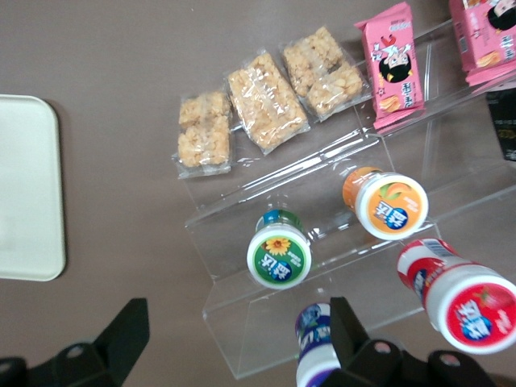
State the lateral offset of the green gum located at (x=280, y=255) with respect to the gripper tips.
1.0 inches right
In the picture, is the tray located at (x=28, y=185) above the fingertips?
yes
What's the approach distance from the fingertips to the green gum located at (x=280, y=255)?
4.2 inches
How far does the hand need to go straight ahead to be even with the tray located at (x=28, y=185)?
11.6 inches
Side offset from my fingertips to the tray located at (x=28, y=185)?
12.9 inches left
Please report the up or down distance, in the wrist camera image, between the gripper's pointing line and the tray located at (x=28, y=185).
1.1 inches up
